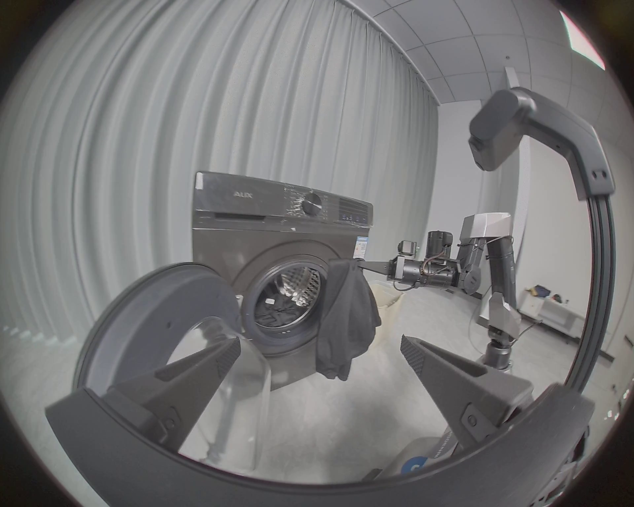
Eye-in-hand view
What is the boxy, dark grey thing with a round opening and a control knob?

A front-loading washing machine

Work out how far the surface at (431, 164) is from the camera's viewpoint. (in meters) Format: JSON

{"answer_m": 2.03}

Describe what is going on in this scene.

A robot arm on the right is holding a dark piece of fabric by the opening of a grey front-loading washing machine, whose round door is open. The two jaws of the gripper carrying the camera reach in from the bottom of the view. The room has a pale curtain behind the machine and a tiled ceiling.

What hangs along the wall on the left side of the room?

A pale, pleated curtain

